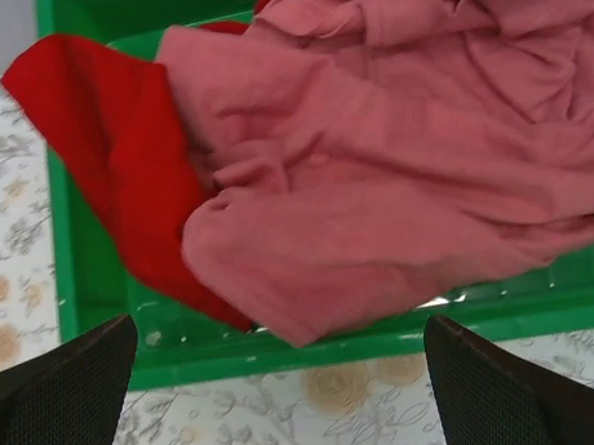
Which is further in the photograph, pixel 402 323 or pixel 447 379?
pixel 402 323

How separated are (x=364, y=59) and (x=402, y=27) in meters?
0.030

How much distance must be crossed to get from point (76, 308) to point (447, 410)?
0.204 meters

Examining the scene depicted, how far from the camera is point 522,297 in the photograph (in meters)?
0.290

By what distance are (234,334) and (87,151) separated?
0.135m

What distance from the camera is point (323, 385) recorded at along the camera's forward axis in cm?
29.8

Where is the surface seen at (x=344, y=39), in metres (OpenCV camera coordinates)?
(0.026, -0.101, 0.291)

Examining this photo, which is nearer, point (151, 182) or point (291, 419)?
point (151, 182)

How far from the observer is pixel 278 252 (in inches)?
9.00

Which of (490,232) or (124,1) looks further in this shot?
(124,1)

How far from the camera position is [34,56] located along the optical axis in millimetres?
281

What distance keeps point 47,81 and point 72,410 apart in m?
0.230

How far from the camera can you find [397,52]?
0.956 ft

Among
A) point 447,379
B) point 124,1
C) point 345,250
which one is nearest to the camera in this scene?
point 447,379

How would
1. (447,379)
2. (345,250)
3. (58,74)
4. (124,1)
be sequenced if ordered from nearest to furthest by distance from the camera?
(447,379), (345,250), (58,74), (124,1)

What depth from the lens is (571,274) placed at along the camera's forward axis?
294mm

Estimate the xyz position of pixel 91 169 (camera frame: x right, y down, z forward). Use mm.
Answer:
(-112, -29, 276)

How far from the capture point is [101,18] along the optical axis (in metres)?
0.330

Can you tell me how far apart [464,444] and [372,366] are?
18.7 cm

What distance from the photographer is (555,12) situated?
0.265 meters

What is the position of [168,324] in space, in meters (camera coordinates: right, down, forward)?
(-0.081, 0.064, 0.312)

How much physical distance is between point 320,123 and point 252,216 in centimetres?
7.7

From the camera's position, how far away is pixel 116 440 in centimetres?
30.4
